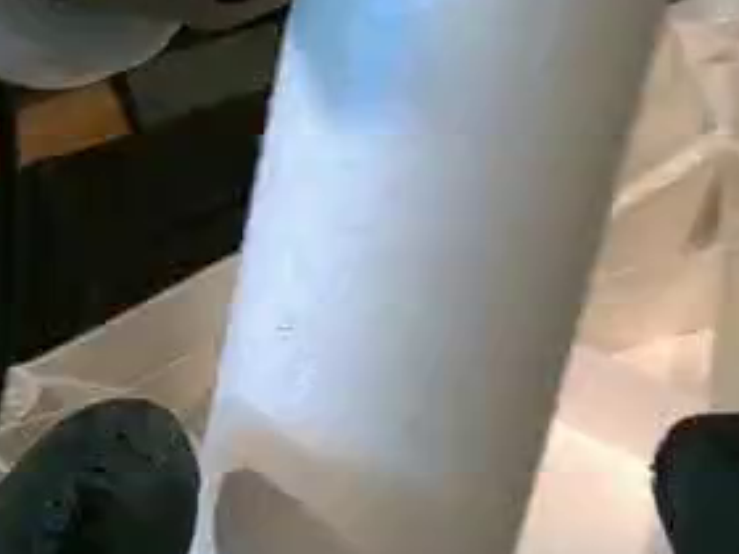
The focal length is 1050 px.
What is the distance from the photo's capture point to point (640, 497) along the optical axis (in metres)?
0.348

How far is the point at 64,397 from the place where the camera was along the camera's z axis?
423 millimetres

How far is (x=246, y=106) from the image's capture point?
774mm

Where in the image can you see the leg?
(415,280)

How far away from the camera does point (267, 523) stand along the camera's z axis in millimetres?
111

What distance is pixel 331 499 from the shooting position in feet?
0.359
